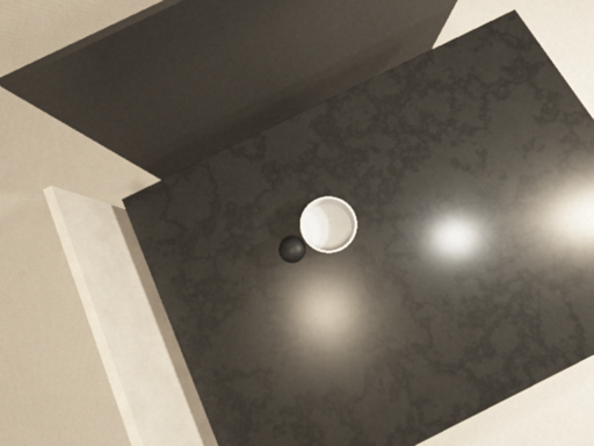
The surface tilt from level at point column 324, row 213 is 0 degrees.
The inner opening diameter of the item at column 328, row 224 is 13 cm.
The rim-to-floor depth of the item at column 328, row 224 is 5 cm.
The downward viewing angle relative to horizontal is 81 degrees.
